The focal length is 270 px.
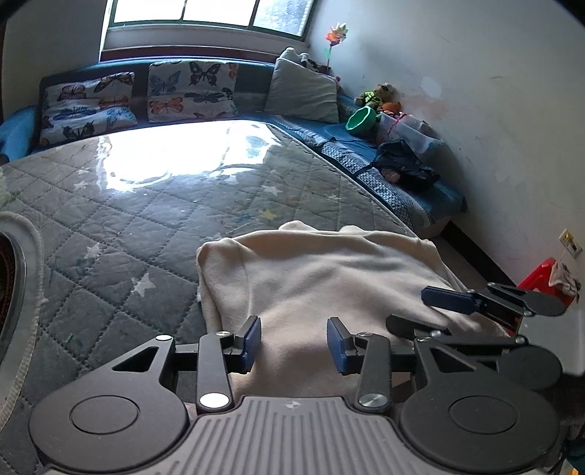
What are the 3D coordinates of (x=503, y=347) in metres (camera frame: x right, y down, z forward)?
(0.128, 0.056, 0.122)

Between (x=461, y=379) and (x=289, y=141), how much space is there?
21.24 inches

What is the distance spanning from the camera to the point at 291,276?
22.0 cm

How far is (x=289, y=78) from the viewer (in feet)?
5.759

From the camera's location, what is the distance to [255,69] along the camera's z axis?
164.3 cm

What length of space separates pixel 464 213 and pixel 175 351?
2.015m

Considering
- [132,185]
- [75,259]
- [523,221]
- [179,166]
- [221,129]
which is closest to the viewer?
[75,259]

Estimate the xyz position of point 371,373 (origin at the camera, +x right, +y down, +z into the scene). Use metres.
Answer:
(0.023, 0.035, 0.074)

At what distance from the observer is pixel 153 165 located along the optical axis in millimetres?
345

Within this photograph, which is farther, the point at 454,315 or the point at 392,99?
the point at 392,99

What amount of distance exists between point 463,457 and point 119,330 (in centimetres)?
21.5

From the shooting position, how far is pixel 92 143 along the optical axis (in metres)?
0.365

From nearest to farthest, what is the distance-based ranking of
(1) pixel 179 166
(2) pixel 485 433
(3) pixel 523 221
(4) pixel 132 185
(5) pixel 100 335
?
(2) pixel 485 433
(5) pixel 100 335
(4) pixel 132 185
(1) pixel 179 166
(3) pixel 523 221

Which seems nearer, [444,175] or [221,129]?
[221,129]

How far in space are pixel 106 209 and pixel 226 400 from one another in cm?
29.7

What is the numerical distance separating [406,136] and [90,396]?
75.59 inches

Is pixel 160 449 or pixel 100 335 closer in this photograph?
pixel 160 449

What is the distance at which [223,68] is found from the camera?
4.868 feet

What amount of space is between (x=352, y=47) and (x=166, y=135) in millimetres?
2415

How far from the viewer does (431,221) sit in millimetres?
1270

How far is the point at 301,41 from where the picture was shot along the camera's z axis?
231.4 cm

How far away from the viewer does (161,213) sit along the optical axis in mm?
277

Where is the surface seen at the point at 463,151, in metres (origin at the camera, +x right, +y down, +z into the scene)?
(1.176, -0.725, 1.506)
